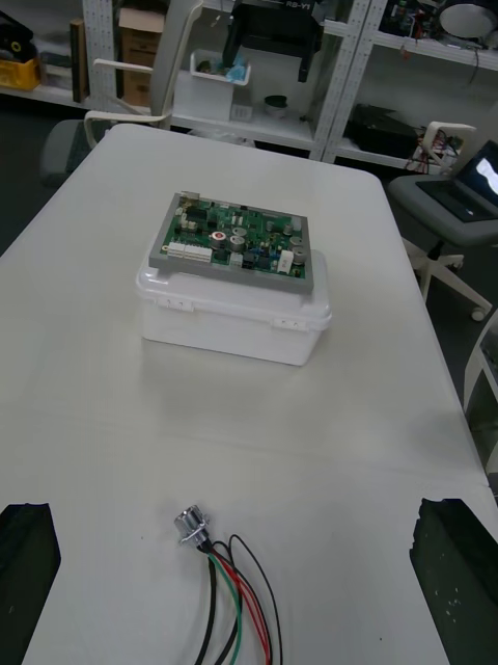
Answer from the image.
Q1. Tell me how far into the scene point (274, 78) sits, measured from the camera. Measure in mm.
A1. About 2784 millimetres.

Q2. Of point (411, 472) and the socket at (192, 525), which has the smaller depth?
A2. The socket at (192, 525).

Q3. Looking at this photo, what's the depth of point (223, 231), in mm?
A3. About 531 millimetres.

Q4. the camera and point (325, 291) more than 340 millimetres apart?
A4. Yes.

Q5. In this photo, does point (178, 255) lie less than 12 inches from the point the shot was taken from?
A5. No.

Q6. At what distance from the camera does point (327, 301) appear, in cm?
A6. About 53.3 centimetres.

